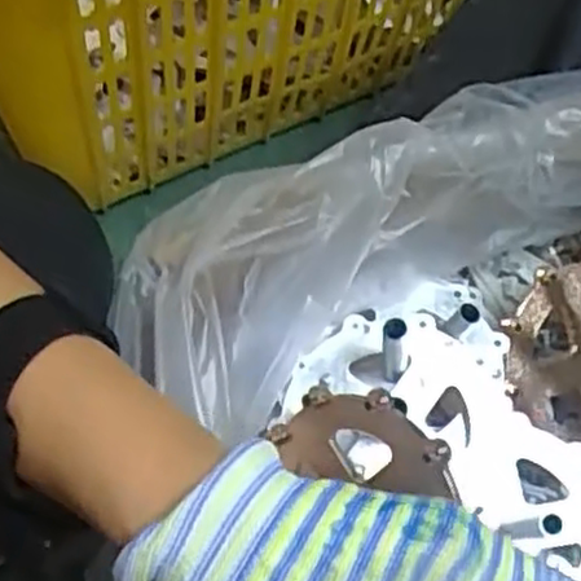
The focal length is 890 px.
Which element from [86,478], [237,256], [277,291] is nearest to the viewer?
[86,478]

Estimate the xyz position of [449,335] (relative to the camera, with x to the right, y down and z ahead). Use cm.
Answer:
(9.5, 2.7, 53.1)

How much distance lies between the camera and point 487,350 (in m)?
0.54

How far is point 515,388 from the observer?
54.3 centimetres

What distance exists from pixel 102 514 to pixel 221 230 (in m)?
0.22

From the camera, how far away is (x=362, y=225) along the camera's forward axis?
455 mm

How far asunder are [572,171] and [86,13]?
328mm

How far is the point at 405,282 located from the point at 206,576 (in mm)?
358

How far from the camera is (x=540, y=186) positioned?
0.55 m

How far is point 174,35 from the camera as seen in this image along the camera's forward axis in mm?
653

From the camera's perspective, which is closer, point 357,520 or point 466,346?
point 357,520

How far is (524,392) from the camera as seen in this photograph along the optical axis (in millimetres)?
545

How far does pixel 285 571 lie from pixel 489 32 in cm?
54.9

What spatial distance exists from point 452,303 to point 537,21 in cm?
22.9

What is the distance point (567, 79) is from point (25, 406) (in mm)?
413

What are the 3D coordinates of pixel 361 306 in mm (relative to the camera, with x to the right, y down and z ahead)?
(44, 10, 553)

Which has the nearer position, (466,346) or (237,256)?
(237,256)

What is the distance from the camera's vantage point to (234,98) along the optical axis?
83.5 centimetres

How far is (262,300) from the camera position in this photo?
0.49 metres

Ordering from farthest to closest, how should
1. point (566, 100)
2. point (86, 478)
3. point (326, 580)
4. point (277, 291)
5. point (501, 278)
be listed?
1. point (501, 278)
2. point (566, 100)
3. point (277, 291)
4. point (86, 478)
5. point (326, 580)

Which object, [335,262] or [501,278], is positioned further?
[501,278]

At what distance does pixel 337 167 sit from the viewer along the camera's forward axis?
1.509 ft

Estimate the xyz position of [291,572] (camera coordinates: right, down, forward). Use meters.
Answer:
(0.000, 0.068, 0.213)
